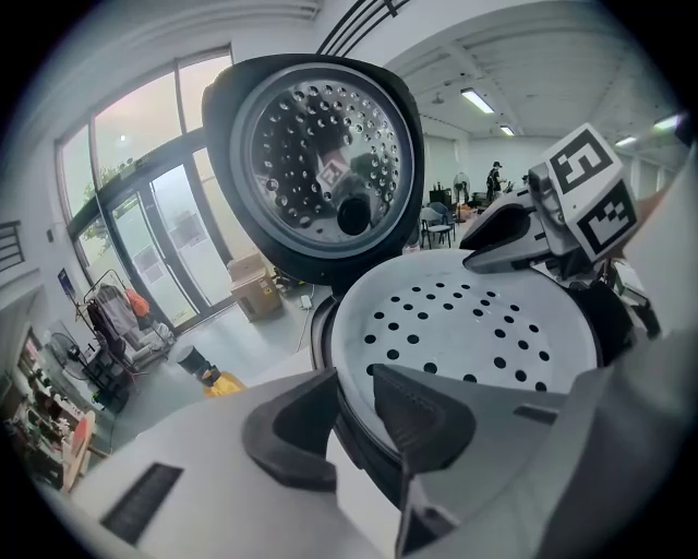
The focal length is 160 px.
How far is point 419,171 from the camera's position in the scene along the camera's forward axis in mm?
207

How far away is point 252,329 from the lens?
5.822 feet

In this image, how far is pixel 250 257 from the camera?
2.01m

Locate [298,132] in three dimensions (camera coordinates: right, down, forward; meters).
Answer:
(-0.052, -0.144, 0.121)

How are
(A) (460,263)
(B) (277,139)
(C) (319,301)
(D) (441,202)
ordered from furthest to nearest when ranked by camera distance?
1. (D) (441,202)
2. (C) (319,301)
3. (A) (460,263)
4. (B) (277,139)

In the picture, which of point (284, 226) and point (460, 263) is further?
point (460, 263)

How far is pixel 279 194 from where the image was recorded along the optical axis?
0.14 meters

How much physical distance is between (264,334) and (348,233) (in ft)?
6.08

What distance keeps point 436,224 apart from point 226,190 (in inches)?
135.32

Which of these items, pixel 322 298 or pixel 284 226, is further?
pixel 322 298

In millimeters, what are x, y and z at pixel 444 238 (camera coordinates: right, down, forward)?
(1808, -868, 2939)

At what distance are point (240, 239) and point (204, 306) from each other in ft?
4.11

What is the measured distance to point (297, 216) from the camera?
0.528 ft

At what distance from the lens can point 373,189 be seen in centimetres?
19.7

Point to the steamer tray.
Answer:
[470,322]

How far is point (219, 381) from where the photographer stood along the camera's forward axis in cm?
17.8

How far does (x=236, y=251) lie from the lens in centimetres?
223.1

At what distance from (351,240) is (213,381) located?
0.919 ft
